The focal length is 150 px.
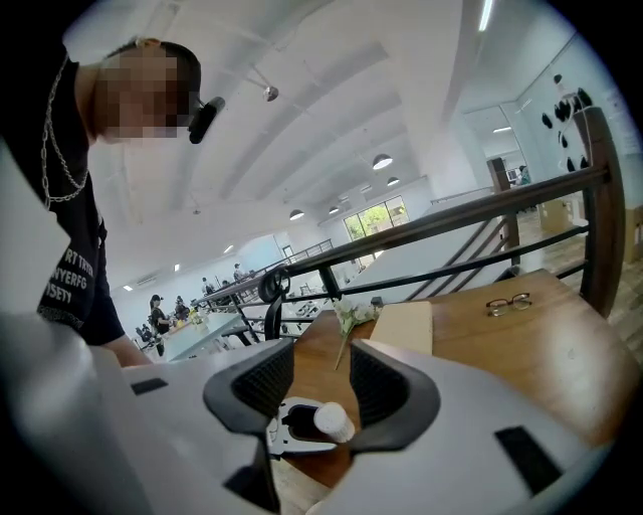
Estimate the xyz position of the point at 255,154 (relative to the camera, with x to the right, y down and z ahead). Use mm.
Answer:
(-1557, -2574, 3010)

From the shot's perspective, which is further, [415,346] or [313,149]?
[313,149]

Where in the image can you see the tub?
[335,422]

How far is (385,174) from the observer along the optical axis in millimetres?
5245

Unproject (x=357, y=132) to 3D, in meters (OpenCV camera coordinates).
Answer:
(0.950, -3.444, 3.244)

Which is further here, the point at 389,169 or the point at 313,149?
the point at 389,169

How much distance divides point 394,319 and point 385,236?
318 millimetres

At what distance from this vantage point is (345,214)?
5842 mm

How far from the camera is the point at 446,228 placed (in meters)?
0.455

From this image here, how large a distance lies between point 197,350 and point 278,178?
4.866 meters

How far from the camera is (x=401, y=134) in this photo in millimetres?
3538

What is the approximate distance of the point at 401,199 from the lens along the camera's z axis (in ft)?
17.010

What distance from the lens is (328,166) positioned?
177.63 inches

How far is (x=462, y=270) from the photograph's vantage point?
472 millimetres

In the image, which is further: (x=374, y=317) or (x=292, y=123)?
(x=292, y=123)

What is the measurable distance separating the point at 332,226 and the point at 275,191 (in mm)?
2508

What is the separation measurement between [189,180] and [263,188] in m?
2.525

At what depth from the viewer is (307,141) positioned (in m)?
3.212
